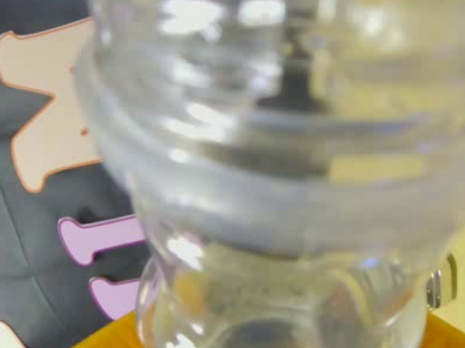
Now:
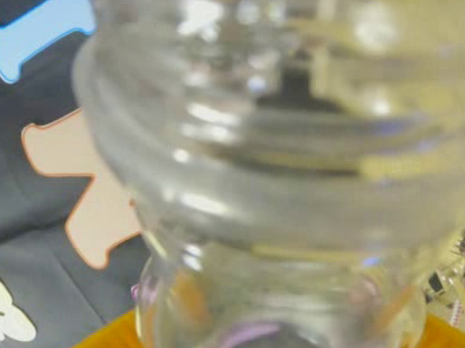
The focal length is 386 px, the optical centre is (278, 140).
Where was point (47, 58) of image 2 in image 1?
out of view
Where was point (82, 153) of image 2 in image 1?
[52, 72]
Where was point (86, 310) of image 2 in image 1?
[10, 233]
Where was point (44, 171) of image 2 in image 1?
[8, 80]
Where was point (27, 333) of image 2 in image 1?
out of view
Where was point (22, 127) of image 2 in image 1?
[1, 34]
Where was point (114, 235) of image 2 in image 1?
[57, 161]
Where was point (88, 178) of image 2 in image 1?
[48, 97]
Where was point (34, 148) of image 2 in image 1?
[5, 56]
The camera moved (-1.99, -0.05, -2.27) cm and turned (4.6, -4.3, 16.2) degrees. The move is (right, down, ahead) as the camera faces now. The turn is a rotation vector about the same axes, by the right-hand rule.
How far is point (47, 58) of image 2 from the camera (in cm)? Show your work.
Match in image 1: out of view, so can't triangulate
Depth ~ 71.7 cm
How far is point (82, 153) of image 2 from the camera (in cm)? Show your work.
Match in image 1: (52, 72)
Lens distortion: too large to triangulate
Depth ~ 71.1 cm
